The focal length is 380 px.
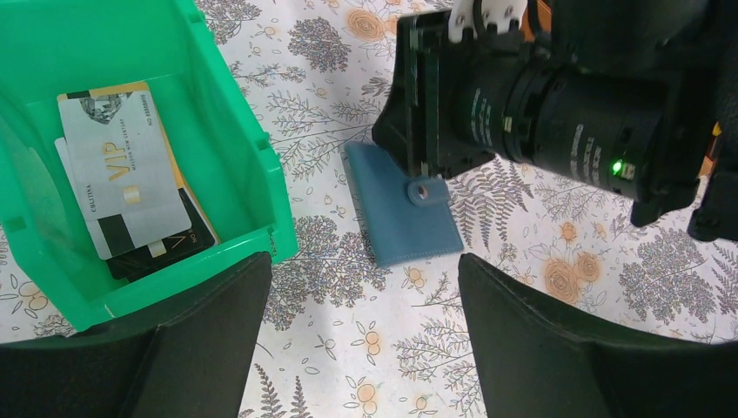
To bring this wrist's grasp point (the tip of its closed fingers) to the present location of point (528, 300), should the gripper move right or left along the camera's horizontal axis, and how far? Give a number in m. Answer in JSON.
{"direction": "right", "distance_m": 0.042}

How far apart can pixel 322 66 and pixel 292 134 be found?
7.8 cm

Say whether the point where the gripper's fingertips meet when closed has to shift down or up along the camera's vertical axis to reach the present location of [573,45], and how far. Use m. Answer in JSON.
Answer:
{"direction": "up", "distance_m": 0.082}

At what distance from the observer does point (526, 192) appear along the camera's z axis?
373mm

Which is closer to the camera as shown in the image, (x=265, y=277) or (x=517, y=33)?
(x=265, y=277)

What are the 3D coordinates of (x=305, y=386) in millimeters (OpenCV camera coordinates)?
(-43, 114, 246)

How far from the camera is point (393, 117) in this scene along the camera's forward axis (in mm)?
272

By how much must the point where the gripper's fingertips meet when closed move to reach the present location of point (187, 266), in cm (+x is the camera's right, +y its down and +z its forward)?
(-9.8, 1.1, 5.4)

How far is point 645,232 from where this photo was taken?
0.41 m

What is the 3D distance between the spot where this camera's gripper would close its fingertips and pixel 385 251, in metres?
0.14

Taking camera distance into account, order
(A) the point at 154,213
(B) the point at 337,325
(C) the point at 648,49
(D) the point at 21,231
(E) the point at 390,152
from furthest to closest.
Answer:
(E) the point at 390,152
(B) the point at 337,325
(A) the point at 154,213
(D) the point at 21,231
(C) the point at 648,49

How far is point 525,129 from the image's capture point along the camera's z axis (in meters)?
0.18

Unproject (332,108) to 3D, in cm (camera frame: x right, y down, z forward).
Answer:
(-3.3, -9.1, 32.6)

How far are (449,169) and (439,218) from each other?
7.5cm

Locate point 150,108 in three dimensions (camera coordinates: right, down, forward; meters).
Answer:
(-0.152, -0.072, 0.256)

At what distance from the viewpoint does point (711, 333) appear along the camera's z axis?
15.67 inches

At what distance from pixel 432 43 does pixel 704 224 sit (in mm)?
144

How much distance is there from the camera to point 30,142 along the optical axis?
20.5cm

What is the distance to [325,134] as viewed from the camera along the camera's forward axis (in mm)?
314

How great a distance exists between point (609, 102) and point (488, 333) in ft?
0.36

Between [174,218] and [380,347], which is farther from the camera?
[380,347]

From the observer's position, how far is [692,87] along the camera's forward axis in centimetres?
13.1

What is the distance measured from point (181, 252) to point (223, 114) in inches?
3.58

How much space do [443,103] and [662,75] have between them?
103 mm

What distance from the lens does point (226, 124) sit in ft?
0.75

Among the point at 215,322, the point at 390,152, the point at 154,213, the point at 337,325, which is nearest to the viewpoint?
the point at 215,322

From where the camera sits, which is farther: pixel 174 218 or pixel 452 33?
pixel 174 218
